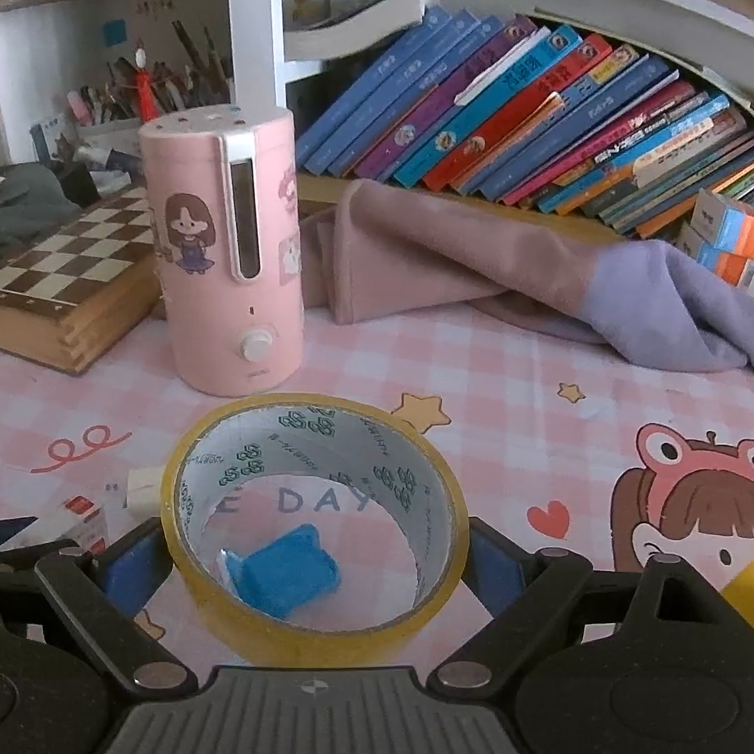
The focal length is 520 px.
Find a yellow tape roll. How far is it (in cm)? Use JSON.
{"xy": [315, 530], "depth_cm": 22.6}
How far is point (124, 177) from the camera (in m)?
0.593
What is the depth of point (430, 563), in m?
0.128
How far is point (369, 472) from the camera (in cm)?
15.4
